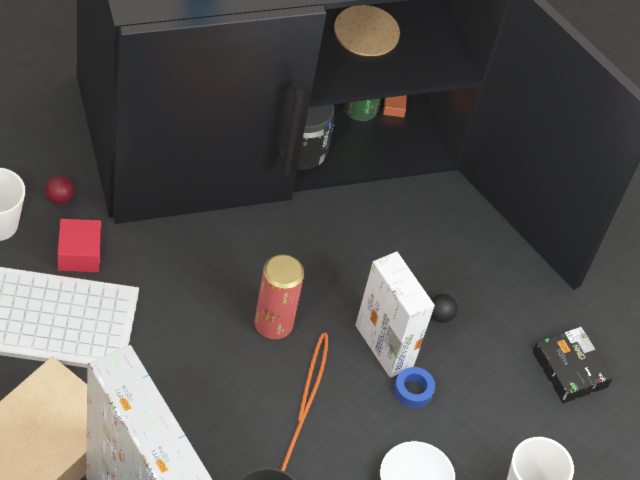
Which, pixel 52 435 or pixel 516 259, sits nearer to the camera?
pixel 52 435

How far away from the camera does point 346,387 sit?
2108mm

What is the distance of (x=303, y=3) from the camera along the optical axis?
6.433ft

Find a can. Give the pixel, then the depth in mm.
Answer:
(278, 296), 2047 mm

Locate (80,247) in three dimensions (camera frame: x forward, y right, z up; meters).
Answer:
(2.137, -0.325, -0.010)

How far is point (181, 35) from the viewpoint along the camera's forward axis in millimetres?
1922

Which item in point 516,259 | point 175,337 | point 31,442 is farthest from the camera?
point 516,259

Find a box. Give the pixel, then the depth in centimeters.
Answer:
[394,314], 203.8 centimeters

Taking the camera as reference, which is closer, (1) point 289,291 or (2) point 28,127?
(1) point 289,291

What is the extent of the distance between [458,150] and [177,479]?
0.818 meters

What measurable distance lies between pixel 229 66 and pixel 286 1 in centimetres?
11.1

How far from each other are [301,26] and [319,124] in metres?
0.277

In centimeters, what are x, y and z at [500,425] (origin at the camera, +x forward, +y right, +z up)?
(210.5, 24.1, -24.8)

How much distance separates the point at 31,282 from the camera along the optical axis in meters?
2.121

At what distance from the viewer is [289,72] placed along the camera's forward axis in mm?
2034

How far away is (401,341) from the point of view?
2049 millimetres

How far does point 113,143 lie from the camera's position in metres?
2.084

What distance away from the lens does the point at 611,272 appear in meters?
2.275

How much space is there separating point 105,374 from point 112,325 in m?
0.353
